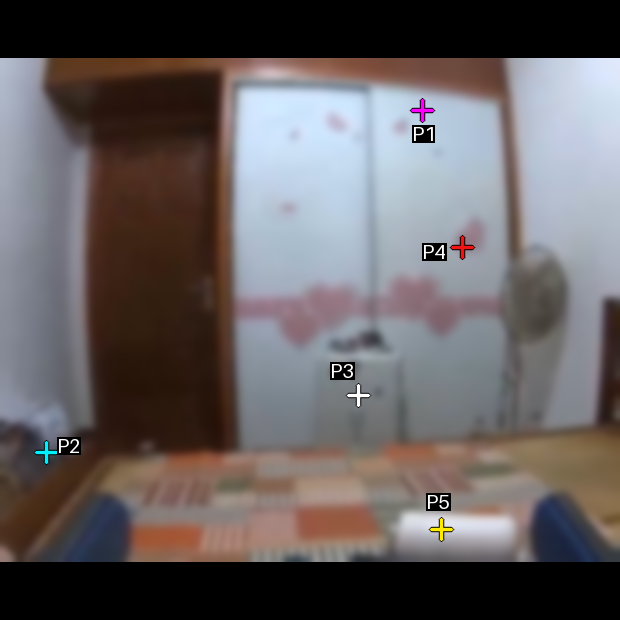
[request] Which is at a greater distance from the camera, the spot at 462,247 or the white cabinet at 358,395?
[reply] The spot at 462,247
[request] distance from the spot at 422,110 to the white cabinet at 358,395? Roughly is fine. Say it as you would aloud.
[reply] Five feet
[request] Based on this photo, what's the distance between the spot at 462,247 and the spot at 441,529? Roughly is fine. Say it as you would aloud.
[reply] Seven feet
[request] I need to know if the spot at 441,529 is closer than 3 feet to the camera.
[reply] Yes
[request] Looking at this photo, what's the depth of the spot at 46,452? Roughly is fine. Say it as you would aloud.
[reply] Six feet
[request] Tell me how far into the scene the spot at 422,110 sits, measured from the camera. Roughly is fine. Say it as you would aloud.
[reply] Eight feet
